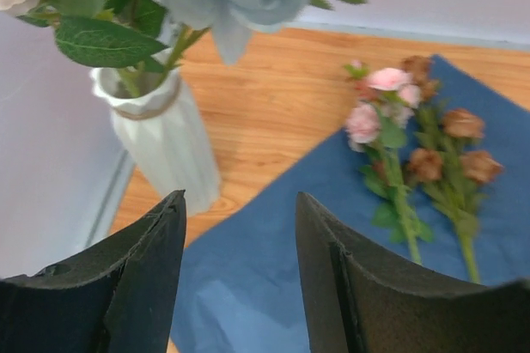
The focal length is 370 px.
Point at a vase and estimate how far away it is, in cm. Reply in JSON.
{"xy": [156, 120], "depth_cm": 30.8}
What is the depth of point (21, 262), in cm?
40.8
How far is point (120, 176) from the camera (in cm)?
52.4
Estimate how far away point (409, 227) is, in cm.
43.8
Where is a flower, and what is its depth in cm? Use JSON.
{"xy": [363, 123], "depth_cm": 47.5}
